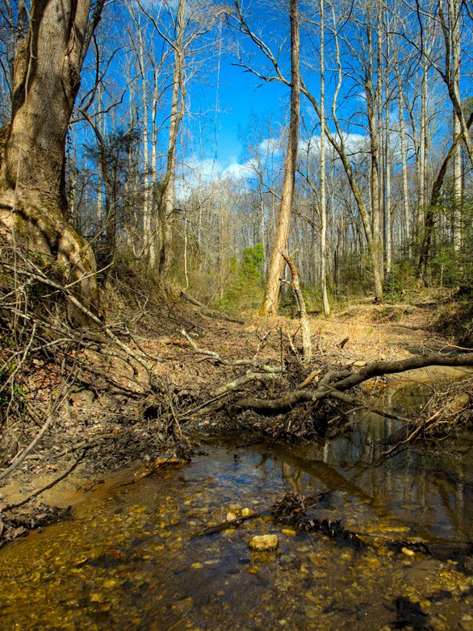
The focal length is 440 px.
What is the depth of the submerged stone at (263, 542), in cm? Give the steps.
Opposite edges: (248, 543), (278, 542)
Physical span: about 23.2 cm
Apparent span = sqrt((278 - 248)^2 + (543 - 542)^2) = 30 px
Distance from the camera = focal length * physical span / apparent span = 440 * 23.2 / 30 = 340.3 cm
